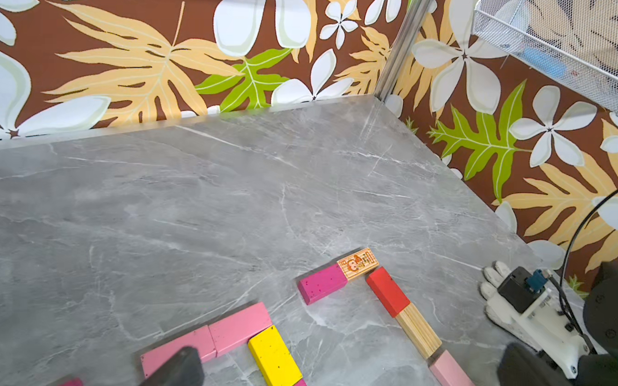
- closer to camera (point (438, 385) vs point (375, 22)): point (438, 385)
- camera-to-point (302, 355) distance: 0.355 m
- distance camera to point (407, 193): 0.582 m
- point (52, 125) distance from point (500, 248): 0.751 m
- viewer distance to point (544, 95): 0.538 m
